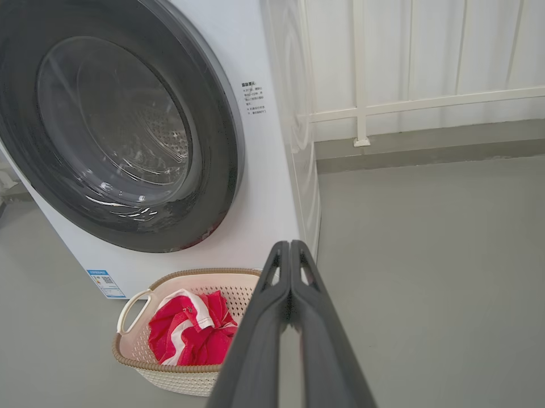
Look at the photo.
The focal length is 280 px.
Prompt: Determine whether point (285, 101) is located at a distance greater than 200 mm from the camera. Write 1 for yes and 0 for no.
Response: 1

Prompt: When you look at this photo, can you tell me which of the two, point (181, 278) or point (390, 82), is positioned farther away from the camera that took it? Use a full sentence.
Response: Between point (181, 278) and point (390, 82), the object deeper in the scene is point (390, 82).

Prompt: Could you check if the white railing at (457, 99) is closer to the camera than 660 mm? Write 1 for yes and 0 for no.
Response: 0

